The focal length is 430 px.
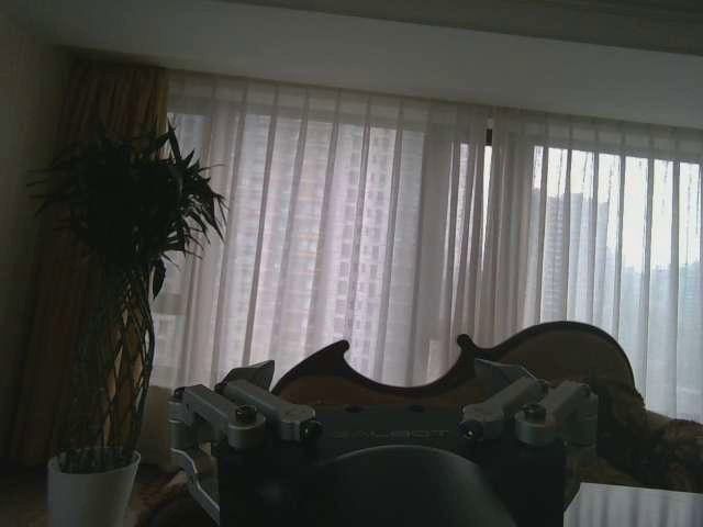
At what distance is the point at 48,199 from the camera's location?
1.626m

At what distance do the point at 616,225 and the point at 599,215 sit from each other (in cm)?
12.3

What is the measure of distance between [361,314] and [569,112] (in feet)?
5.510

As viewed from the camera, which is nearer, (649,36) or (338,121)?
(649,36)

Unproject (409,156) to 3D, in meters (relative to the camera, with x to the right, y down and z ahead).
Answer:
(0.340, -0.680, 2.627)

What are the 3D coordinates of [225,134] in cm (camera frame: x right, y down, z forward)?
(-76.6, -80.6, 259.8)

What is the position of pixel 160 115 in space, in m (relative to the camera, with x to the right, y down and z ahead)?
(-1.100, -0.874, 2.465)

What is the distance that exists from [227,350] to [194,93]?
1552 millimetres

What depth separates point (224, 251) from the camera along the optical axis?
2535mm

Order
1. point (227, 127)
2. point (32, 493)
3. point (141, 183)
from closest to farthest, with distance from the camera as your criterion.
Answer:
1. point (141, 183)
2. point (32, 493)
3. point (227, 127)

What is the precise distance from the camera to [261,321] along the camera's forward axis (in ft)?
8.233

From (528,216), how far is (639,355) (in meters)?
1.069

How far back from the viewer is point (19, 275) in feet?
7.328

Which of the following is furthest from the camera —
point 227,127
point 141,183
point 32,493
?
point 227,127

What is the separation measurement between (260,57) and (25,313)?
6.054 ft

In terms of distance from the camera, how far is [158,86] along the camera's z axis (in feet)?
8.098

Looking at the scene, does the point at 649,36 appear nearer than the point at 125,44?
Yes

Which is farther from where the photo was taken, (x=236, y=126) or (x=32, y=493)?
(x=236, y=126)

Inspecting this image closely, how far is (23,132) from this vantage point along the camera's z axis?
2.144 metres

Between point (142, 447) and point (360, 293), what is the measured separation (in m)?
1.512

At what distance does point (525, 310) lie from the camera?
2607mm

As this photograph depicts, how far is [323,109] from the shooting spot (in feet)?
8.590

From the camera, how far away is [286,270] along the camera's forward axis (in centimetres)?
253.5
